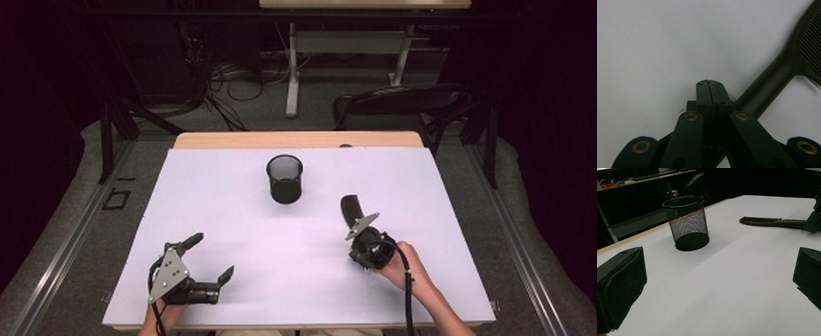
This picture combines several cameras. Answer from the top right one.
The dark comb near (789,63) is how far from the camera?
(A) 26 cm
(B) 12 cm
(B)

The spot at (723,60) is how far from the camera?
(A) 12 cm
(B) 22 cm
(A)

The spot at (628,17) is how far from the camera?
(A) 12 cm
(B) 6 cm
(A)

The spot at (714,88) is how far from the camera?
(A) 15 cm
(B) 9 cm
(B)

